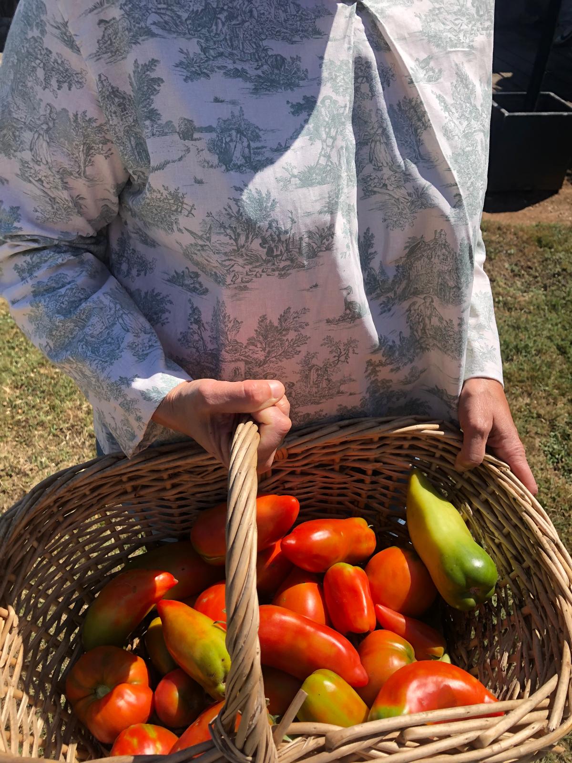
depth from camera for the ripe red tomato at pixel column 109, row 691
around 78.0 cm
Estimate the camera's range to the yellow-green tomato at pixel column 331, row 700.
around 73.1 cm
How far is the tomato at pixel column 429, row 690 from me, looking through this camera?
around 73.0 cm
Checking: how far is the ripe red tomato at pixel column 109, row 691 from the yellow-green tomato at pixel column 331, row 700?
around 18.7 cm
